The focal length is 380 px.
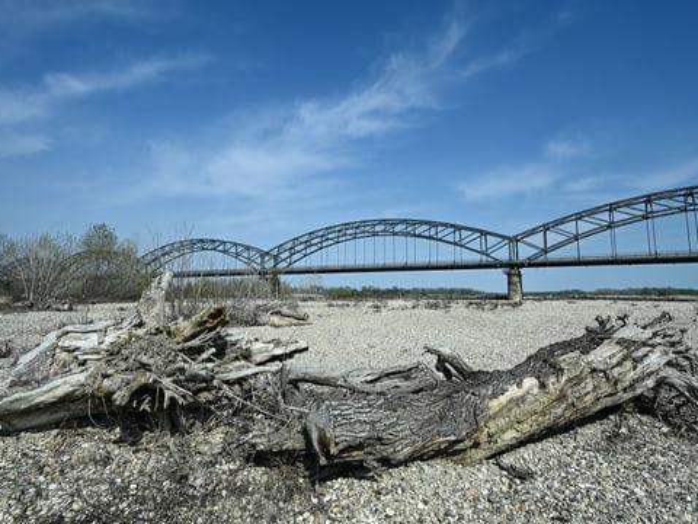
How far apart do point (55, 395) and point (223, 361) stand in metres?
1.66

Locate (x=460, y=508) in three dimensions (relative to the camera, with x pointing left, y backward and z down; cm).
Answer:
(-93, -314, 206)

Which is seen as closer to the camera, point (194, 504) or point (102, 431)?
point (194, 504)

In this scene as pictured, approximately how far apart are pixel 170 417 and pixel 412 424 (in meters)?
2.72

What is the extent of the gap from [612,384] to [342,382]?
123 inches

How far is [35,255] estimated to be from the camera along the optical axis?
2369 cm

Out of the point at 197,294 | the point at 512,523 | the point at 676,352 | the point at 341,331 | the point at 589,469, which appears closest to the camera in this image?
the point at 512,523

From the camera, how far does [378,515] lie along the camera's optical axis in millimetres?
3057

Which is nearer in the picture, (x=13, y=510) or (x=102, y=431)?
(x=13, y=510)

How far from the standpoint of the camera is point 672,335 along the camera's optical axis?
5.01 m

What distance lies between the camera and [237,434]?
4.22 meters

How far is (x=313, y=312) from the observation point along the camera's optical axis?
2166 centimetres

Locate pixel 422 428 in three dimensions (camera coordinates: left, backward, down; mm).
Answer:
(-714, -3641, 1611)

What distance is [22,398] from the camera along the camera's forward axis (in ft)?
13.0

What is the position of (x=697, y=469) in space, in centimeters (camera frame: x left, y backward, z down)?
(-345, -364, 206)

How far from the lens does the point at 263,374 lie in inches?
196

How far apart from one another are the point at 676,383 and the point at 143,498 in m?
5.92

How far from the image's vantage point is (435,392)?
13.9 feet

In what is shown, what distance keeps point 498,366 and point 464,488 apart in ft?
14.9

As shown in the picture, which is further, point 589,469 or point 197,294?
point 197,294

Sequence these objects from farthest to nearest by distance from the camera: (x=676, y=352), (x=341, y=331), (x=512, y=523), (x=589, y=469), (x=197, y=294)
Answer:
(x=341, y=331)
(x=197, y=294)
(x=676, y=352)
(x=589, y=469)
(x=512, y=523)

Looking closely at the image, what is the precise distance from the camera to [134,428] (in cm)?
426

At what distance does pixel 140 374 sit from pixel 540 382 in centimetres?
411
